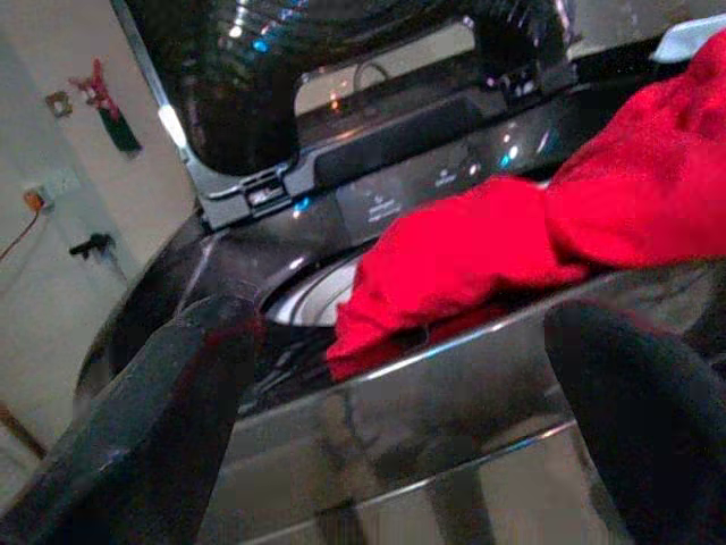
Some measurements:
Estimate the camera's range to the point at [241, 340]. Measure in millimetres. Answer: 91
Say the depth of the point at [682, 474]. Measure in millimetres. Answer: 63
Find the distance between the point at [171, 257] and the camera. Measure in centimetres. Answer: 42.9
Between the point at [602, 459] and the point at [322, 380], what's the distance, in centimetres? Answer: 11.5
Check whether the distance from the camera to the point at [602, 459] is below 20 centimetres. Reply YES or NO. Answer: YES
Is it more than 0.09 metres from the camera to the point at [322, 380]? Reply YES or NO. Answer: YES
